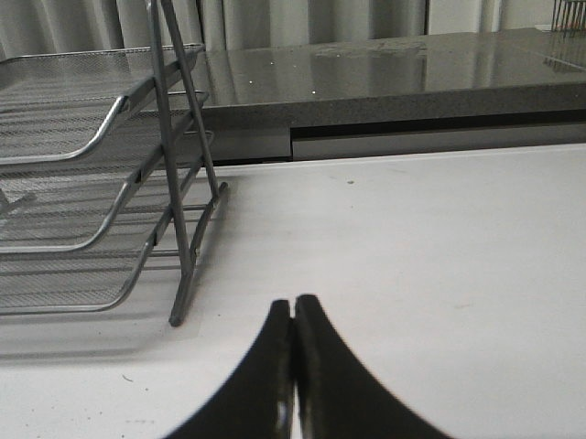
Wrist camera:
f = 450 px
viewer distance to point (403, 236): 486 millimeters
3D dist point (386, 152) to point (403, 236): 239 millimeters
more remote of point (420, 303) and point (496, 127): point (496, 127)
